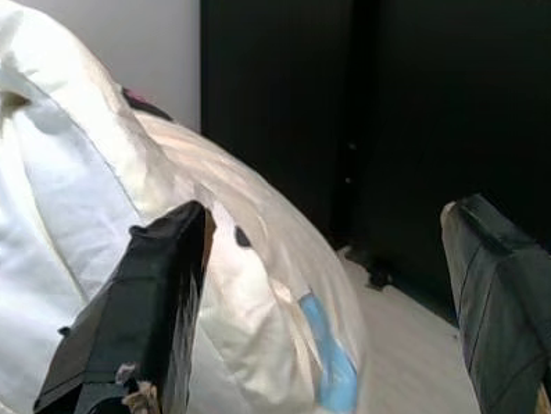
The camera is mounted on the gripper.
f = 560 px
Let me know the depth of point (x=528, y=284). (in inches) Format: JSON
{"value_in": 3.1}
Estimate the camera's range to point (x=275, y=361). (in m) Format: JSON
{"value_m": 0.333}
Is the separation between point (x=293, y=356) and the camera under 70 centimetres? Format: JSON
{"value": true}
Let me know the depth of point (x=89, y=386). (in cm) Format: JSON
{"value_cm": 6.6}
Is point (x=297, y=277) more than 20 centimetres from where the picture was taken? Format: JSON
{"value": true}
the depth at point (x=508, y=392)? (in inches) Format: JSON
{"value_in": 3.1}
